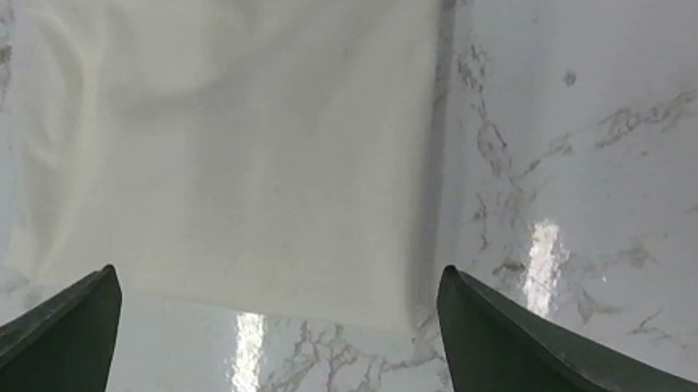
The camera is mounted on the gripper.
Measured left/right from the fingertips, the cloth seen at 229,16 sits 2 cm left.
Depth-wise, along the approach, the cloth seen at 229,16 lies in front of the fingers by 17 cm.
